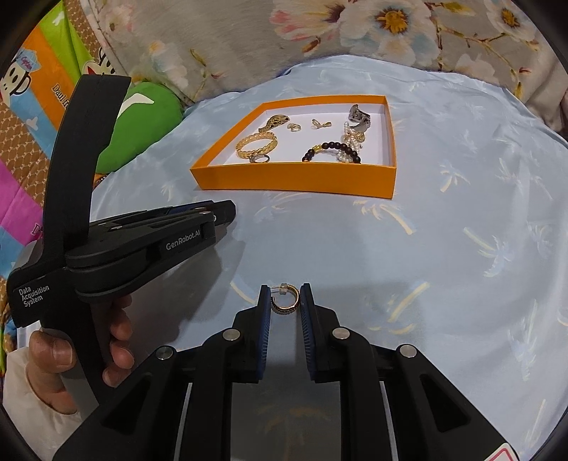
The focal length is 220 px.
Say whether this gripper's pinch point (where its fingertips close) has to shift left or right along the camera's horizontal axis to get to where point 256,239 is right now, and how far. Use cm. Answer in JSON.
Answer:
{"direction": "left", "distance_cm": 2.4}

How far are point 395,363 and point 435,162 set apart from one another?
209 mm

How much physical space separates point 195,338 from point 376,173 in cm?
17.7

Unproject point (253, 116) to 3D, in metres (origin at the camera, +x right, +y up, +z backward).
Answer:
(-0.051, 0.195, -0.312)

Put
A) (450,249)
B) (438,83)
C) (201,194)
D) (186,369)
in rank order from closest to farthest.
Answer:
(186,369)
(450,249)
(201,194)
(438,83)

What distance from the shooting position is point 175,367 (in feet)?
0.198

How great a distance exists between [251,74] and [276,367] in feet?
1.976

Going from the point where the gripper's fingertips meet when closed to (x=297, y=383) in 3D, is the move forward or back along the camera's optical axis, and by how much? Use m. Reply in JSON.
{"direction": "back", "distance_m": 0.031}

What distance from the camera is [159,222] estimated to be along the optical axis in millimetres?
92

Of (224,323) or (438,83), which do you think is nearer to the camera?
(224,323)

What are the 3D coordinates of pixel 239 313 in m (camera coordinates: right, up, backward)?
(-0.021, -0.035, -0.097)

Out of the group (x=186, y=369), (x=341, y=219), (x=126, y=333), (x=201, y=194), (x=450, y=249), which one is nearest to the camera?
(x=186, y=369)

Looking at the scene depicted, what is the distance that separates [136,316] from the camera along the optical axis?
0.148 m

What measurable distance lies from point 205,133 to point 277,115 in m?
0.150

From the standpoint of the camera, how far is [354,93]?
31.2 centimetres

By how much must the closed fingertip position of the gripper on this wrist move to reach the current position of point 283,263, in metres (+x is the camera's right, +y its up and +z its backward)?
(-0.002, 0.019, -0.022)

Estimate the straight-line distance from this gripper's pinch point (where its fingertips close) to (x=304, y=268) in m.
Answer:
0.025

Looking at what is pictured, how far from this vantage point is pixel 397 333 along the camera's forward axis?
0.102 m

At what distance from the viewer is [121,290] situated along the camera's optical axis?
0.068 meters

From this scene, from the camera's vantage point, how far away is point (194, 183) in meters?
0.259

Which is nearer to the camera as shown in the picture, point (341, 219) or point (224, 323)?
point (224, 323)

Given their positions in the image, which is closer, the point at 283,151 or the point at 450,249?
the point at 450,249

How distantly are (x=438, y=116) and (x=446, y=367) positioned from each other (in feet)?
1.108

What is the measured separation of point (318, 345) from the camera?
76mm

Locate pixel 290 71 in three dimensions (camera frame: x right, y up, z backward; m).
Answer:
(0.012, 0.403, -0.416)

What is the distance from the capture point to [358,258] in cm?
14.0
